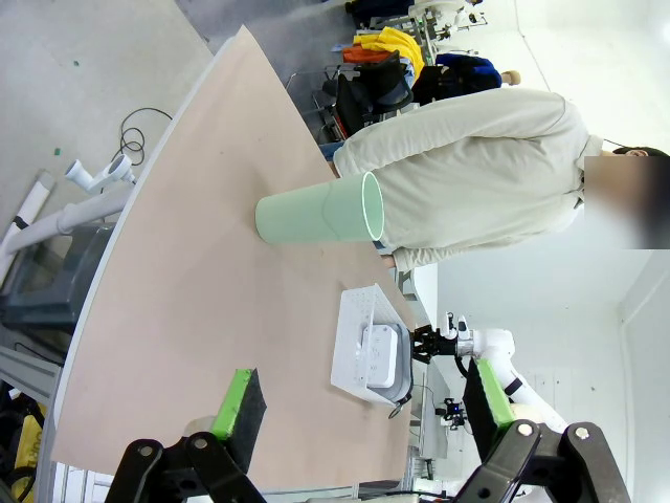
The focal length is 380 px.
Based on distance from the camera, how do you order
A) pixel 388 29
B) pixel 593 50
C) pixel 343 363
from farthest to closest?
pixel 593 50 → pixel 388 29 → pixel 343 363

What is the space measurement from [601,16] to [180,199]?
19.324 feet

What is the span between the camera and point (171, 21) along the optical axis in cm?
144.6

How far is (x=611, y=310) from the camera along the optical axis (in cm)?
288.6

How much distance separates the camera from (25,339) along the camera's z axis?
2.614 ft

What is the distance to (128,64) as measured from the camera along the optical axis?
1.255 metres

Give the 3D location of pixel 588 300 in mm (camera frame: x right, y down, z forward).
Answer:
(2174, 264, 2846)

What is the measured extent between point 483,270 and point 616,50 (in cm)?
355.6

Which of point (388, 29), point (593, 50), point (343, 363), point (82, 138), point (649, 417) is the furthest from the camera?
point (593, 50)

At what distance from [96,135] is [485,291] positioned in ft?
10.204

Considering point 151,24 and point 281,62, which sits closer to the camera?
point 151,24

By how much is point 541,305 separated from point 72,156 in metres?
3.541

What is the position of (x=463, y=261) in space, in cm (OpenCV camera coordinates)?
(98.9, -7.2, 298.8)

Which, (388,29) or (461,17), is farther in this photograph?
(461,17)

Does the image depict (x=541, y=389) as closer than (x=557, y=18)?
Yes

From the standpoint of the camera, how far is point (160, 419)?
1.051 ft

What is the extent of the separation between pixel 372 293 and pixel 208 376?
0.404 metres

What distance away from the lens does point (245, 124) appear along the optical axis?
486 millimetres

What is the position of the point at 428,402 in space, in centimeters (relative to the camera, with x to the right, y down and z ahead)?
(50.0, 76.9, 206.5)

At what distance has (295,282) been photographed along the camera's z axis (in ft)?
1.943

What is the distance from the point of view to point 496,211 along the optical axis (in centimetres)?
87.8

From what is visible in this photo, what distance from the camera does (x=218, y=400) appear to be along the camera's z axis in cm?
40.3

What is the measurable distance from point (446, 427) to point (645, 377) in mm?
1724
